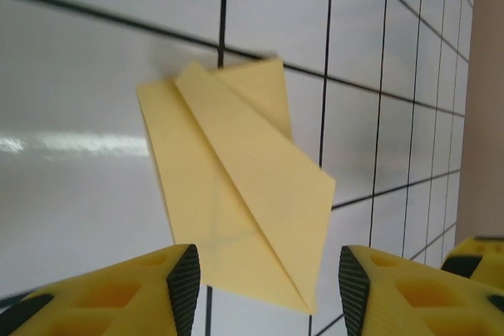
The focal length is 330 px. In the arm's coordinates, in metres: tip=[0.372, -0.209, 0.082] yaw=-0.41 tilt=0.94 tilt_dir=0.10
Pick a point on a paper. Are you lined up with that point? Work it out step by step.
Paper: at (246, 196)
Where the gripper would land, going straight down: (140, 213)
Offset right in the picture ≈ 0.054 m
Offset up in the picture ≈ -0.001 m
Picture right, in the arm's axes = (cos(yaw), sin(yaw)) = (cos(-0.41), sin(-0.41)) = (0.917, -0.399)
Picture up, in the arm's axes = (-sin(yaw), cos(yaw)) = (0.399, 0.917)
Move = offset right · picture right + offset up · picture up = 0.054 · (0.917, -0.399) + (-0.001) · (0.399, 0.917) = (0.049, -0.022) m
Target = tip + move = (0.372, -0.209) + (0.049, -0.022) = (0.421, -0.231) m
Length of the move = √(0.049² + (-0.022)²) = 0.054 m
Lined up (within 0.02 m)? 0.054 ≥ 0.02, so no
